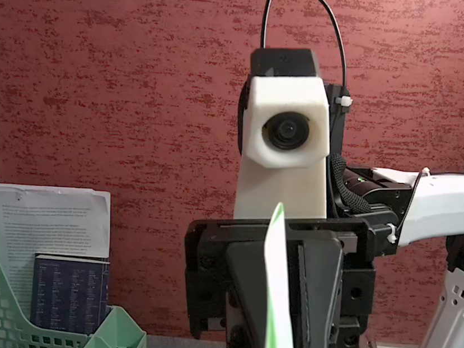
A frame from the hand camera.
The estimated width of the dark blue booklet at (x=68, y=278) is 5.1 inches.
The camera's distance to the dark blue booklet at (x=68, y=278) comes out to 27.1 inches.
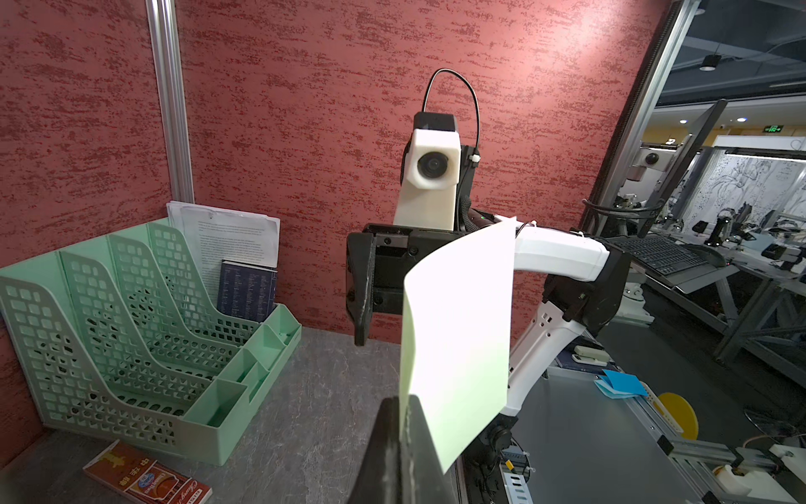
The camera's distance to the red packet at (x=121, y=468) comes out to 17.3 inches.
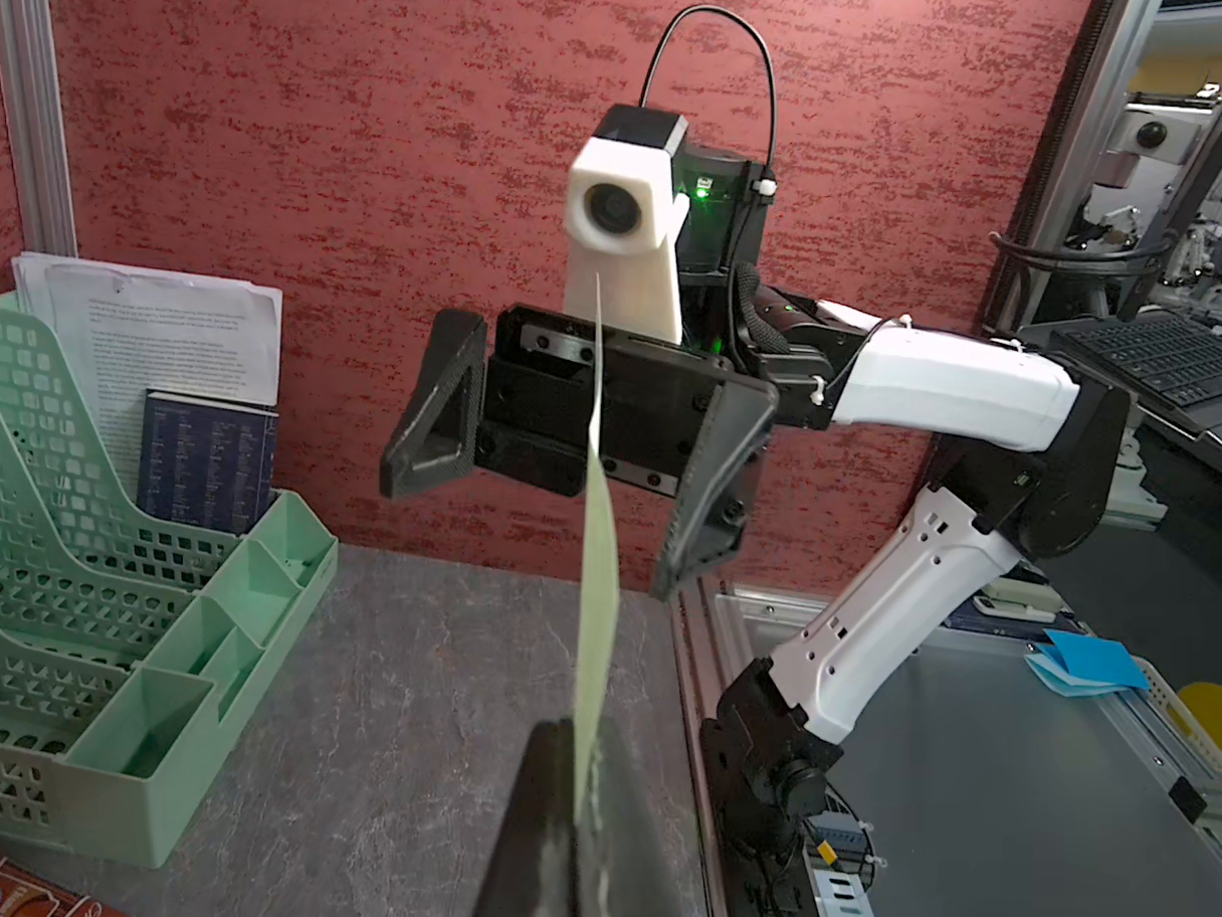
The camera's distance to the paper at (x=151, y=328) comes out to 27.2 inches.
